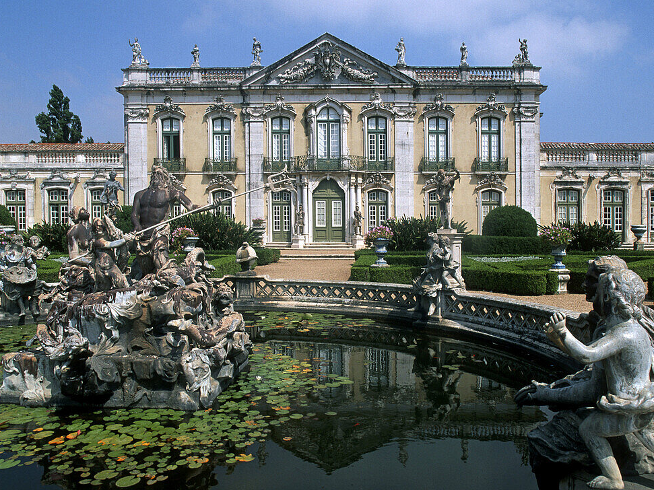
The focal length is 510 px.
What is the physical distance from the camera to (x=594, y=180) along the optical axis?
24.5m

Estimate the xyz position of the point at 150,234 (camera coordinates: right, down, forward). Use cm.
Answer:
(-219, -13, 641)

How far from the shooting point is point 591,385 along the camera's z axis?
120 inches

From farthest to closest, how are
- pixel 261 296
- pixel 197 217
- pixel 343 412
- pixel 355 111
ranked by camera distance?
pixel 355 111
pixel 197 217
pixel 261 296
pixel 343 412

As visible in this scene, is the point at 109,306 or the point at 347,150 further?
the point at 347,150

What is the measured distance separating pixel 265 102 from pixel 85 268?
19.6 metres

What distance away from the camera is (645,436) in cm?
266

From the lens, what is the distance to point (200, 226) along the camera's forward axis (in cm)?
1782

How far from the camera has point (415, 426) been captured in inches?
175

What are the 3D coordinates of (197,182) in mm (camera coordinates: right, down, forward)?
(-6394, -3103, 25299)

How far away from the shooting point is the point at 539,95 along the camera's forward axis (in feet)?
80.3

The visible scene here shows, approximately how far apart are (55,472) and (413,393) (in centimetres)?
324

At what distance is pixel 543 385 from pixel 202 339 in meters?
3.23

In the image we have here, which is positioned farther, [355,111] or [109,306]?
[355,111]

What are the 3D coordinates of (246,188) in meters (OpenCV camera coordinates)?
(-3.96, -2.82, 25.39)

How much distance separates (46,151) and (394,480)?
2666cm

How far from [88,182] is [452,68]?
61.0 ft

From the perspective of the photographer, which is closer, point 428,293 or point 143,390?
point 143,390

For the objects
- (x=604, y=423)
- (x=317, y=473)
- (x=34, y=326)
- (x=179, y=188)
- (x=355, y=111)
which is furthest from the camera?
(x=355, y=111)

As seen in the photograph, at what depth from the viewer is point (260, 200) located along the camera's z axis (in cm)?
2505

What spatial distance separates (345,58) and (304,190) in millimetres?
6707

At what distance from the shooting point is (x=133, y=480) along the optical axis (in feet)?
11.6

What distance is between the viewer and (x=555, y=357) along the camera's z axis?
5851 millimetres
